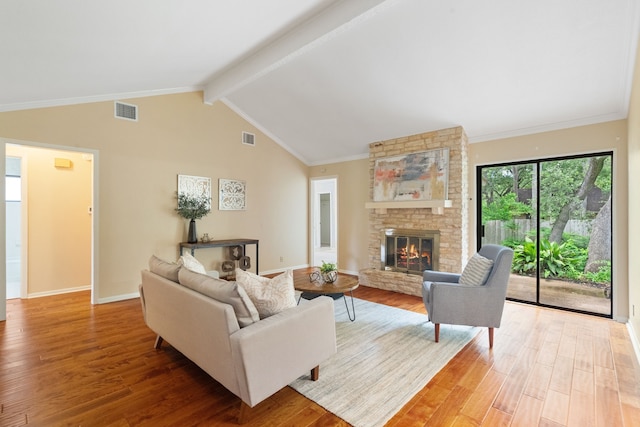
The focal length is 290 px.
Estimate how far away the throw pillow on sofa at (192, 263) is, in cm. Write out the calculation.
Endpoints: (178, 259), (207, 272)
Real size ~ 30.3 cm
Apparent size = sqrt((207 - 178)**2 + (272 - 259)**2) = 32 px
Distance from the camera = focal length * real size / apparent size = 290 * 30.3 / 32 = 274.6 cm
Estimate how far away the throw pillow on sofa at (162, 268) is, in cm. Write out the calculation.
Endpoints: (148, 262), (178, 273)
Real size ~ 28.7 cm
Apparent size = sqrt((178 - 148)**2 + (273 - 262)**2) = 32 px
Distance from the camera = focal length * real size / apparent size = 290 * 28.7 / 32 = 260.1 cm
